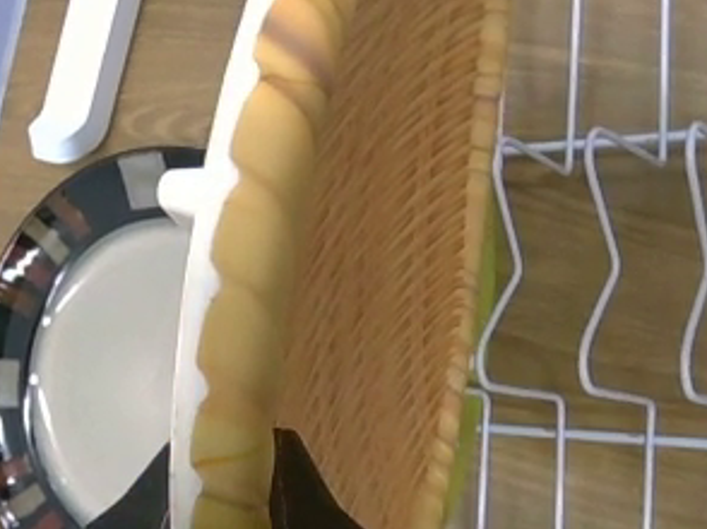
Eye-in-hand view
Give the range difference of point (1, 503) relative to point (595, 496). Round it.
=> About 10 centimetres
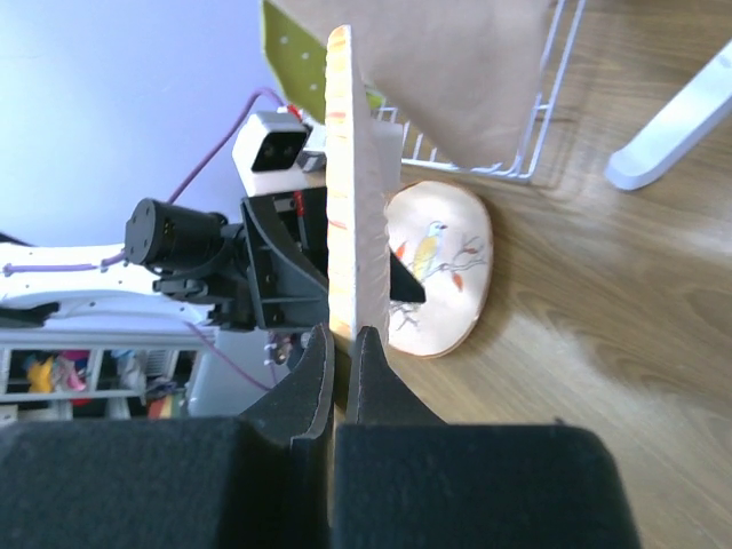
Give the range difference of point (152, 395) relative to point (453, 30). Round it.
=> About 224 centimetres
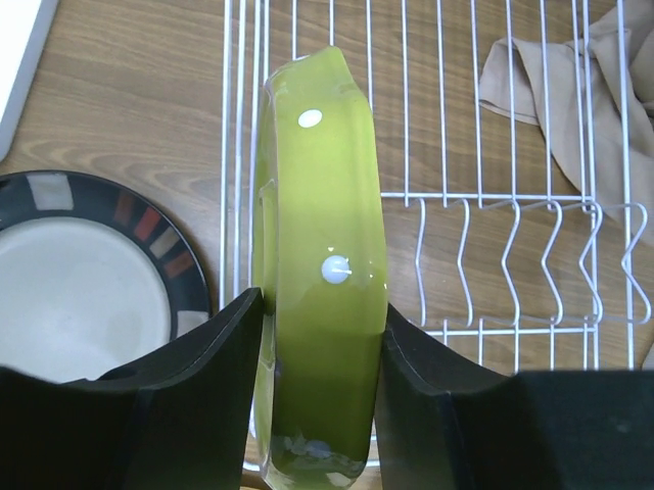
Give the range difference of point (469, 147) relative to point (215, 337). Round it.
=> About 25 centimetres
